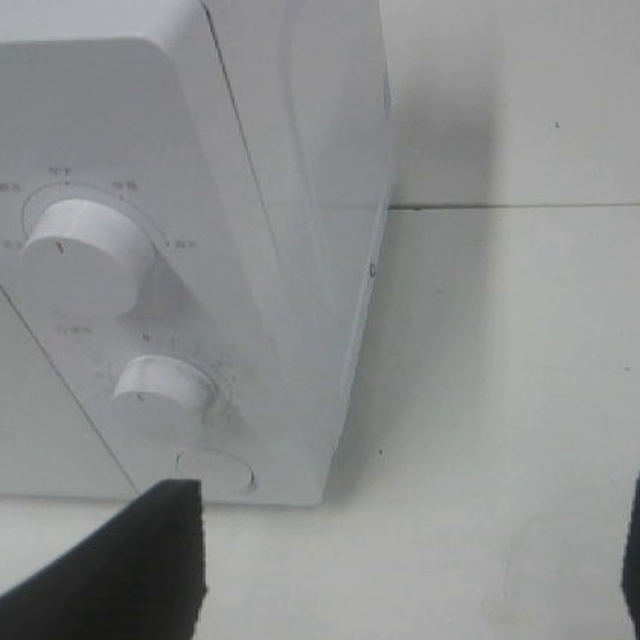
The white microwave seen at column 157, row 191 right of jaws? No.
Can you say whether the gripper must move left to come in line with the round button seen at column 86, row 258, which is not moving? Yes.
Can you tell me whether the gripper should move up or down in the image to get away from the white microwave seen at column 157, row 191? Down.
